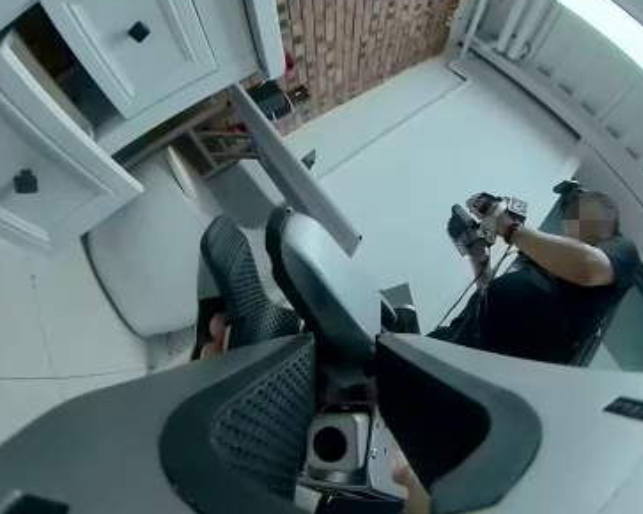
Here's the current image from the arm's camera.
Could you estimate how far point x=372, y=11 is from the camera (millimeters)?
1012 millimeters

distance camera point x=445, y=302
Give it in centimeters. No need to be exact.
123 centimeters

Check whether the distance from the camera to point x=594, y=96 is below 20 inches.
nope

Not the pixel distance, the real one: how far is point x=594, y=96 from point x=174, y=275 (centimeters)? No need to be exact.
293 centimeters

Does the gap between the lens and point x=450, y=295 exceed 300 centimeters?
nope

